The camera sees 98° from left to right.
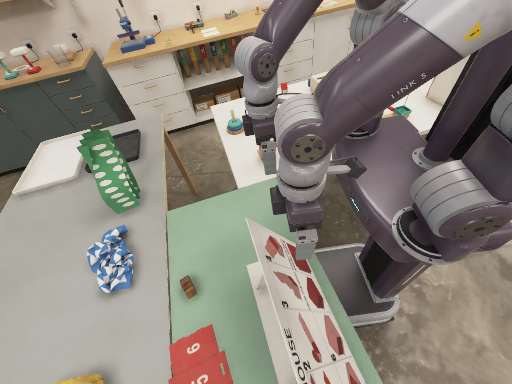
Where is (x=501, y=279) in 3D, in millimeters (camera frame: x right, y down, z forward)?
(1448, 516, 1322)

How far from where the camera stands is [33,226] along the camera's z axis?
977 millimetres

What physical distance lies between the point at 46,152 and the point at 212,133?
5.226ft

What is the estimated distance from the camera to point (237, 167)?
1085 mm

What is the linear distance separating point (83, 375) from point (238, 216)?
62.3 centimetres

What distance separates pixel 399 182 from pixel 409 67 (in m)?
0.421

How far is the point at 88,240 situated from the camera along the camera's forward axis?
89.1 centimetres

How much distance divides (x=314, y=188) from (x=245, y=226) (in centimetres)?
57.1

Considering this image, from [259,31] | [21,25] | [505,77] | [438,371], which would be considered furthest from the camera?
[21,25]

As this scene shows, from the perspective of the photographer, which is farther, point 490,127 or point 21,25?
point 21,25

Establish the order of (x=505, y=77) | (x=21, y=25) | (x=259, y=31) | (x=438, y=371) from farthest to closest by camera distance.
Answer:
(x=21, y=25)
(x=438, y=371)
(x=505, y=77)
(x=259, y=31)

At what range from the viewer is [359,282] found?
1.180 m

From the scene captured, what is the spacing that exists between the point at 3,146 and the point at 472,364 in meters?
4.162

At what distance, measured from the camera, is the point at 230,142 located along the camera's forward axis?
1222 millimetres

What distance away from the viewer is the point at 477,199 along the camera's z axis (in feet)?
1.010

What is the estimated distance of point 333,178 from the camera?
1988 millimetres

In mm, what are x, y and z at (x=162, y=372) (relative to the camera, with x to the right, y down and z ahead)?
(-244, 471, 585)

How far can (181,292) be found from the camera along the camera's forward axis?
0.712 metres

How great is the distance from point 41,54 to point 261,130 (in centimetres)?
327.0

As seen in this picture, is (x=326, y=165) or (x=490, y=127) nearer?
(x=326, y=165)

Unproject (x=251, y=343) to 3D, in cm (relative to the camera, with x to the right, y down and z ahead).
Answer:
(-1.2, 40.6, 60.1)

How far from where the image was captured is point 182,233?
0.856m

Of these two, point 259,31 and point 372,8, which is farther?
point 372,8
